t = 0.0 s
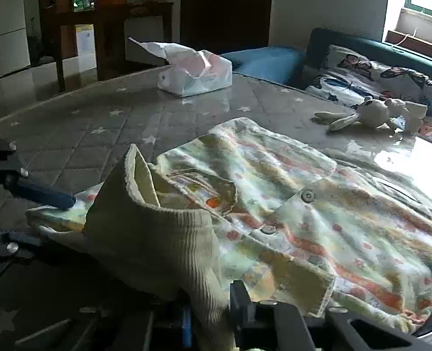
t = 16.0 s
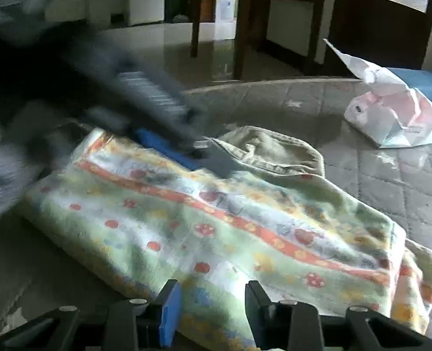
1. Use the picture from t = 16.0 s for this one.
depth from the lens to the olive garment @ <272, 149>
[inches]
11.7 inches or so.
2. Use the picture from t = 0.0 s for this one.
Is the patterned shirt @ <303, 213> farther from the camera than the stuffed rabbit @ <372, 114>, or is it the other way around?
The stuffed rabbit is the farther one.
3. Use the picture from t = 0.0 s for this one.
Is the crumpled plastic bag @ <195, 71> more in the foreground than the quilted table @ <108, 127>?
No
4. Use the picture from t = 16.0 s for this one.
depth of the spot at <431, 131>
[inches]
About 14.5 inches from the camera.
